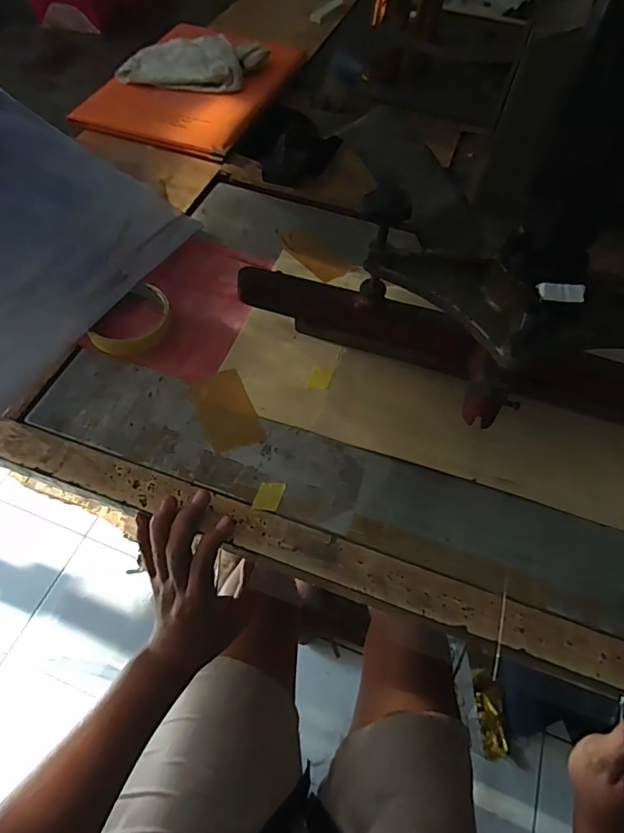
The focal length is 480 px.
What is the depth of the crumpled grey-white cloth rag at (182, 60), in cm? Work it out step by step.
Edge pixels: (114, 76), (268, 51)
Actual size ≈ 23.4 cm
Apparent size = √((268 - 114)² + (76 - 51)²) = 156 px
Distance from the camera = focal length · actual size / apparent size = 480 · 23.4 / 156 = 72.0 cm
